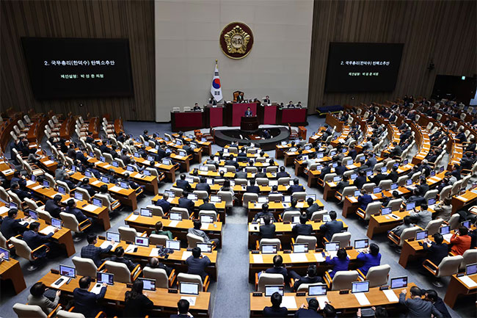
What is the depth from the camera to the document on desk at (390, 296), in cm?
544.5
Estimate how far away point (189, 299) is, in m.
5.367
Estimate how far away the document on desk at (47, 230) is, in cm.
732.2
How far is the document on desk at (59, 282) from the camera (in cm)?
568.4
